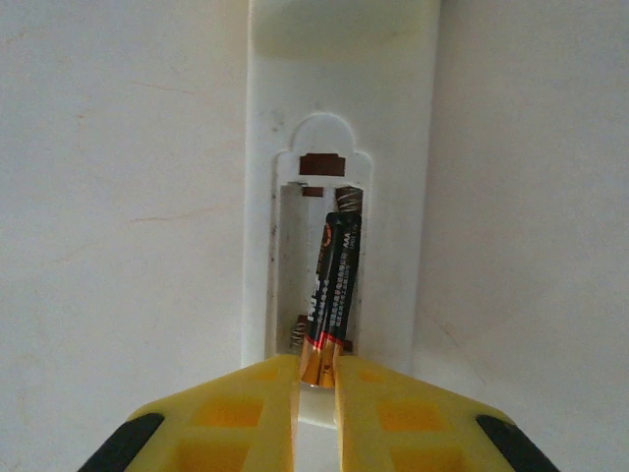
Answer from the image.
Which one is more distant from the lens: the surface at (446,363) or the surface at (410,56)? surface at (446,363)
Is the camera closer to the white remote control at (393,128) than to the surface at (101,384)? Yes
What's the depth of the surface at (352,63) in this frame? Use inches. 3.6
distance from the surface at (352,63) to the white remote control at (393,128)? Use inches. 0.7
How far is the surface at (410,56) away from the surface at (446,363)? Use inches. 3.2
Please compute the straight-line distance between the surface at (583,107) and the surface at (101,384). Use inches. 7.5
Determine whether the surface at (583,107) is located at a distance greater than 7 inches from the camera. No
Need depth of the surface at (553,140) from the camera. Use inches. 3.7
